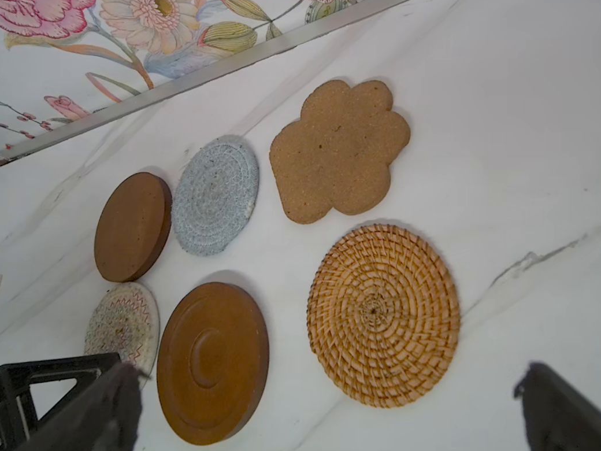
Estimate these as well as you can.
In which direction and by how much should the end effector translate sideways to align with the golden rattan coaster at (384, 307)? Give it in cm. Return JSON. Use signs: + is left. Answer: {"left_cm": -3.6}
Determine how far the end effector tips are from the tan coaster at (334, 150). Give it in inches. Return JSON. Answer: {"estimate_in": 9.0}
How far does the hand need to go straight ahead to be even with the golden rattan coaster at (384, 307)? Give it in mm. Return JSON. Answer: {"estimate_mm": 129}
